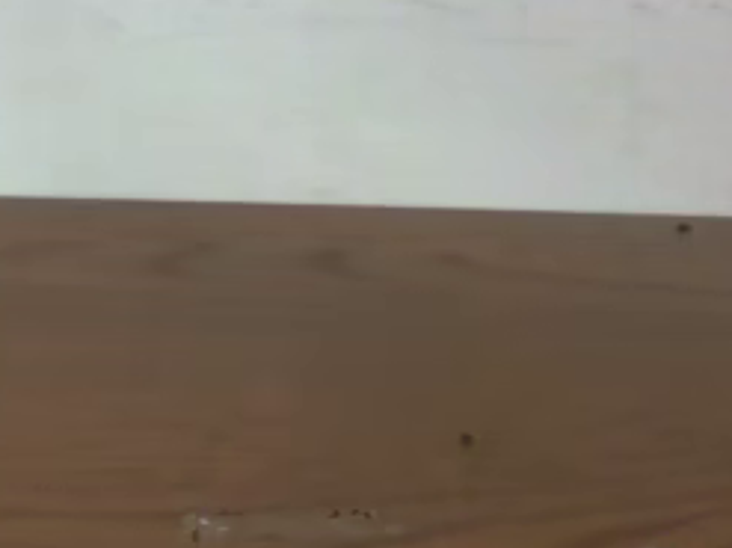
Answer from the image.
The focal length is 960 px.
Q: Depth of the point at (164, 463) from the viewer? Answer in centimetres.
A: 37.9 cm
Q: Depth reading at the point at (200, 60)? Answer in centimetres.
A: 57.4 cm
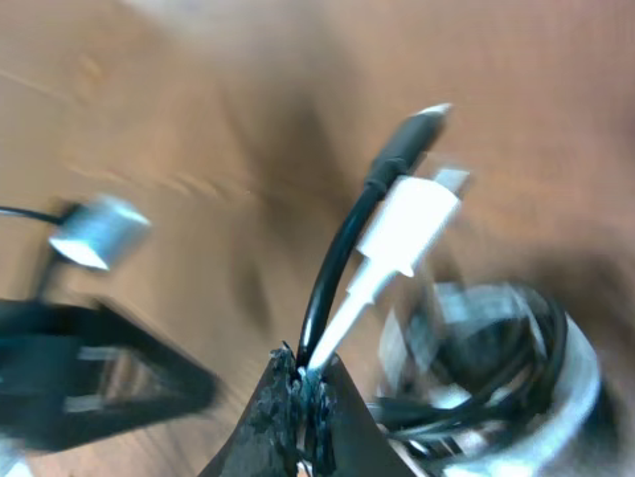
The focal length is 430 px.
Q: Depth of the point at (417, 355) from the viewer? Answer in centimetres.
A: 27.4 cm
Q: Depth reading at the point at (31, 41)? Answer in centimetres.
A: 71.7 cm
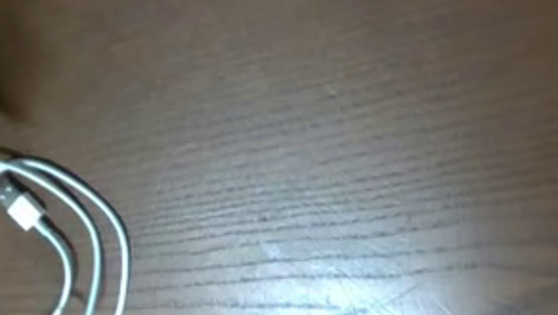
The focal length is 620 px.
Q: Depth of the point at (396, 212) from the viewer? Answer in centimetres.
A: 27.1 cm
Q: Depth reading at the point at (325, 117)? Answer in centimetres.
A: 26.4 cm
